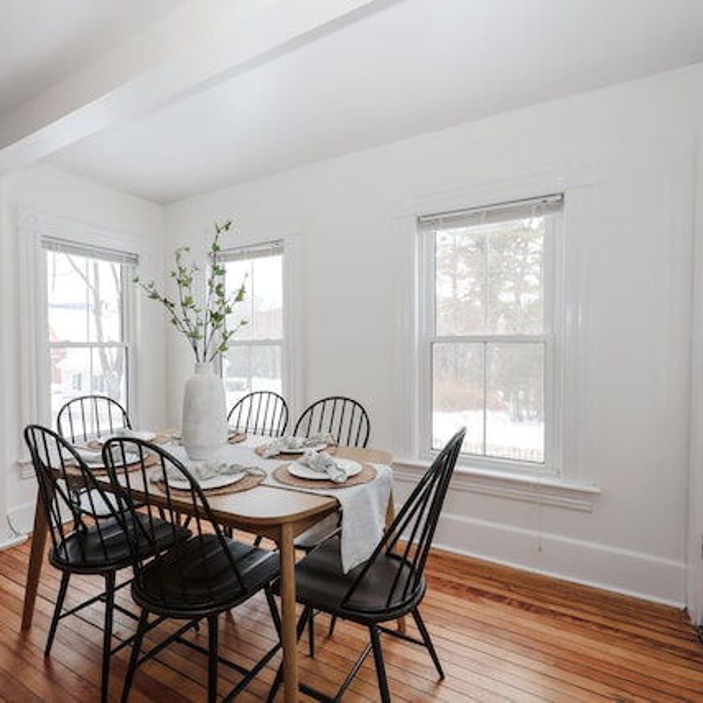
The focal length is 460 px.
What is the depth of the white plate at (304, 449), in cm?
220.3
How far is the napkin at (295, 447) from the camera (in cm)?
225.8
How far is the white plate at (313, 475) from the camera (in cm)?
186.8
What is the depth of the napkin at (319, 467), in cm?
185.5
